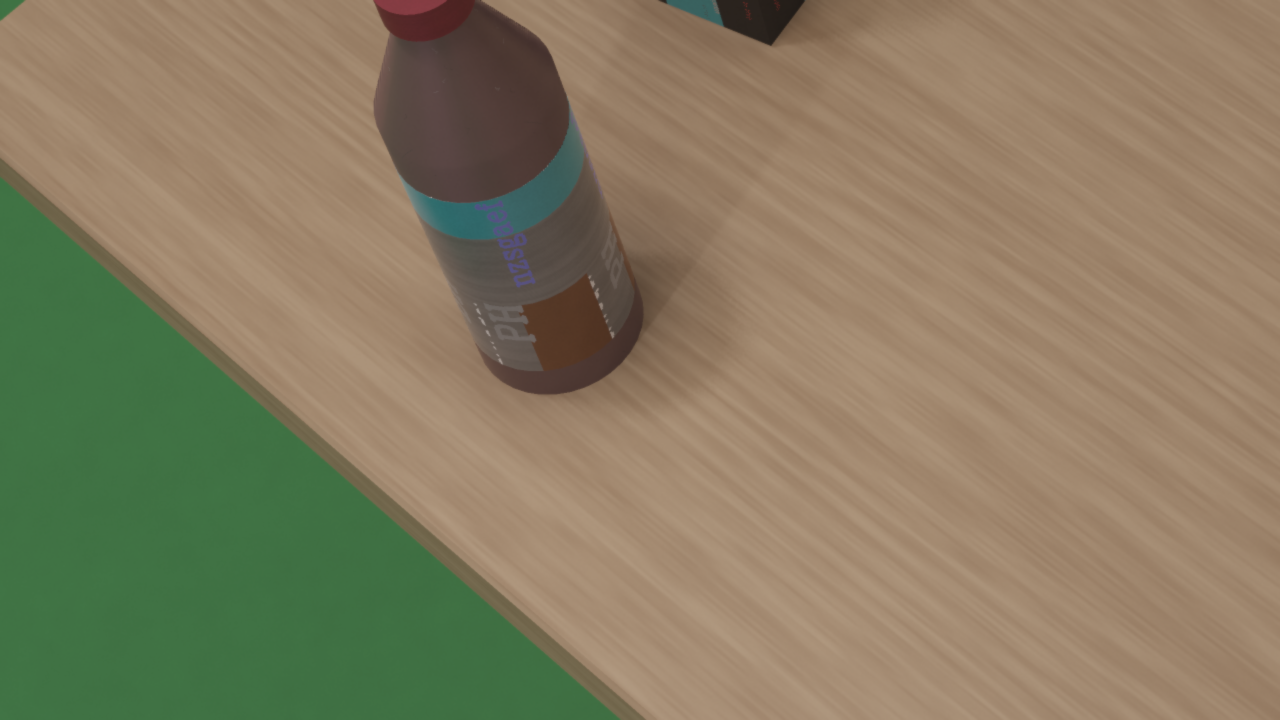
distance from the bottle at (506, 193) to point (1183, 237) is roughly 23.6 centimetres
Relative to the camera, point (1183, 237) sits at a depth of 115.9 centimetres.
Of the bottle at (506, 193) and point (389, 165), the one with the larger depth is point (389, 165).
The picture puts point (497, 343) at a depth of 115.8 centimetres.
